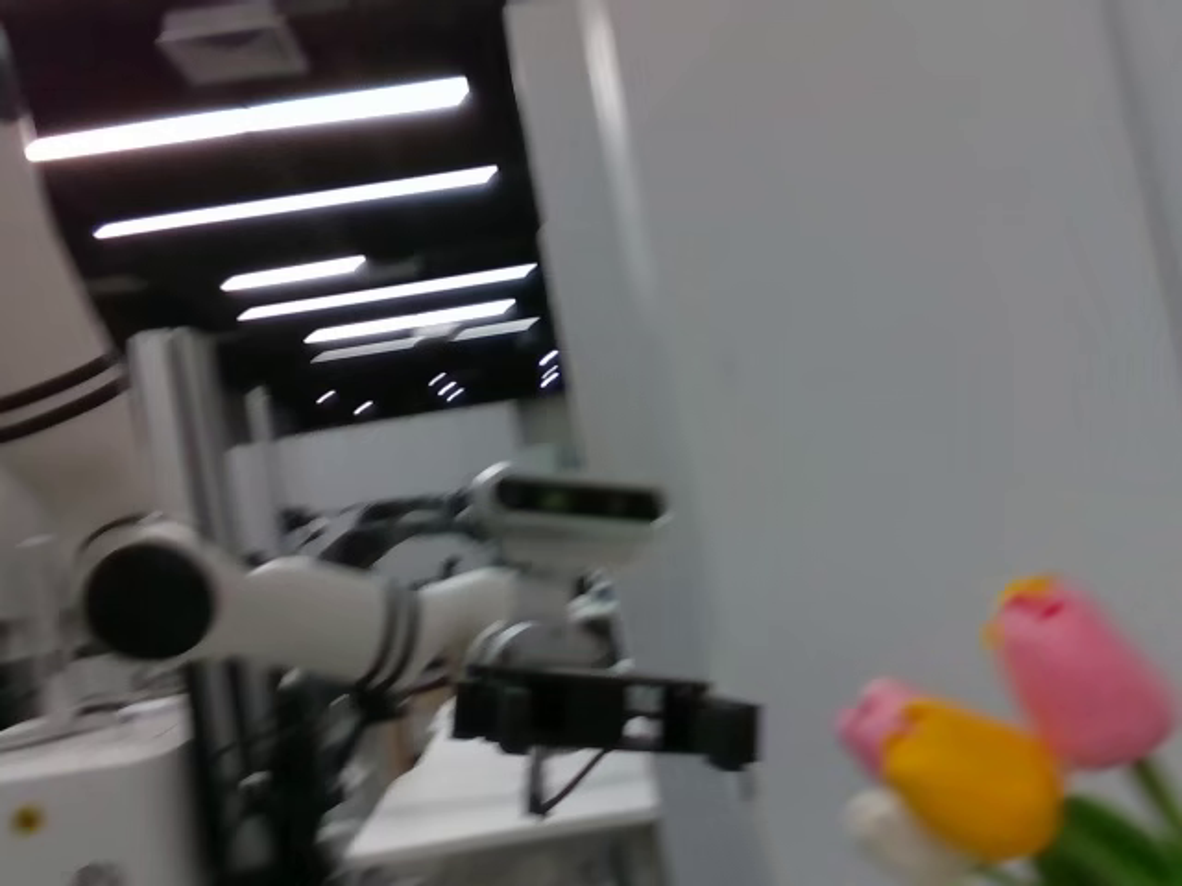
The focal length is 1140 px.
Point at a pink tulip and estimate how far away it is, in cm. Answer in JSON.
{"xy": [1085, 687], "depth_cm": 28.6}
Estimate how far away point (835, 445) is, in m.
0.84
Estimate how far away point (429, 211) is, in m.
6.37
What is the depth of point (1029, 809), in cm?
27.7
